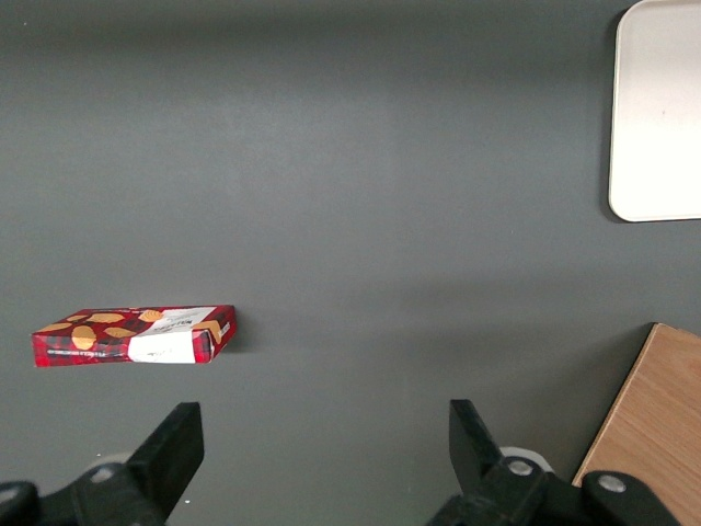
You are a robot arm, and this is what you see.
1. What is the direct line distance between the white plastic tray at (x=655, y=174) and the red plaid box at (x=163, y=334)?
0.634 metres
